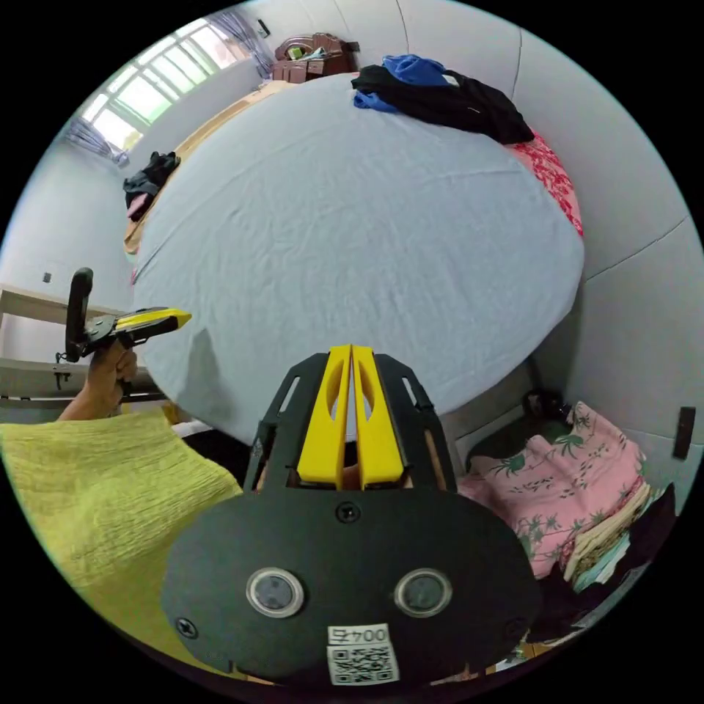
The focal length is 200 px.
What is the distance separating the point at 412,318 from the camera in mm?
265

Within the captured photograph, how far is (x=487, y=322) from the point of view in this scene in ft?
0.812
